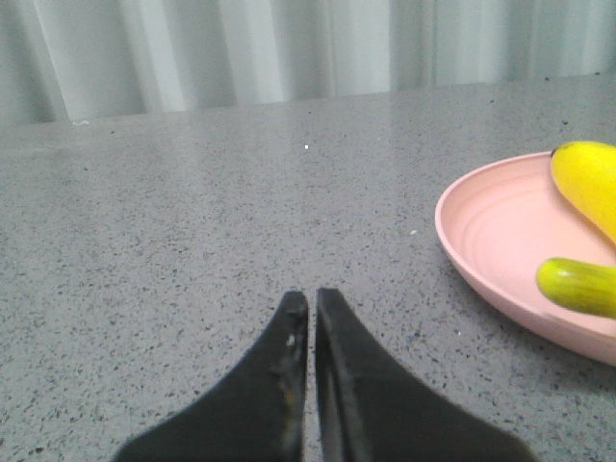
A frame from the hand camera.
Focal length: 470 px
Which direction of camera yaw, left or right, would take the banana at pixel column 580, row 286 farther from the middle of the image? Answer in JSON.
=> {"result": "left"}
Should a planner that only sees the right half of the picture be able to grasp the banana? Answer in JSON.
=> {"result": "yes"}
